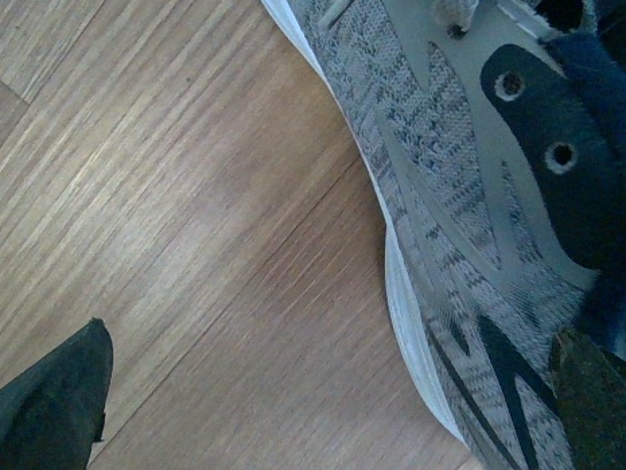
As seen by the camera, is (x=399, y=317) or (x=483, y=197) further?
(x=399, y=317)

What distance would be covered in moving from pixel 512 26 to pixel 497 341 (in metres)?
0.060

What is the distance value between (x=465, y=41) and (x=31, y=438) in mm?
93

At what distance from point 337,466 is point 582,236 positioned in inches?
5.46

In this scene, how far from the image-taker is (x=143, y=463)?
0.196m

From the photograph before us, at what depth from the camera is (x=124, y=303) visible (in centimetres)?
18.8

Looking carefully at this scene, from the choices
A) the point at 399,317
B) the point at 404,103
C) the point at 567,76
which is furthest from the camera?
the point at 399,317

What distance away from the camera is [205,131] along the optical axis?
0.180 meters

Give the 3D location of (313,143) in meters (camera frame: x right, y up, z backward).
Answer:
(0.000, 0.031, -0.181)

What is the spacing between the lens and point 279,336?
19.0cm

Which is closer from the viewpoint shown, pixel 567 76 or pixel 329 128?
pixel 567 76

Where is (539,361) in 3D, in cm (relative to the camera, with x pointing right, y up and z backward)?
(4.2, -2.4, -10.3)

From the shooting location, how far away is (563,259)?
95mm

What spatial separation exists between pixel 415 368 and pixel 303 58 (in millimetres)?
108

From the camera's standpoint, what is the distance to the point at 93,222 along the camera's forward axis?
0.184 meters

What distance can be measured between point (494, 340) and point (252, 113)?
4.24 inches

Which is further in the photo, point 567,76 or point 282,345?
point 282,345

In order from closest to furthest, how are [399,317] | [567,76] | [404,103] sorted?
[567,76] < [404,103] < [399,317]

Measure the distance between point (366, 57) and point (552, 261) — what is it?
5.8 centimetres

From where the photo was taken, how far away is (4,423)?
0.221 ft

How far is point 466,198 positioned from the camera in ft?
0.351

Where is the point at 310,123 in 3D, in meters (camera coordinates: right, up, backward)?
(-0.001, 0.037, -0.180)

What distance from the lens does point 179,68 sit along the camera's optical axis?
0.176 m
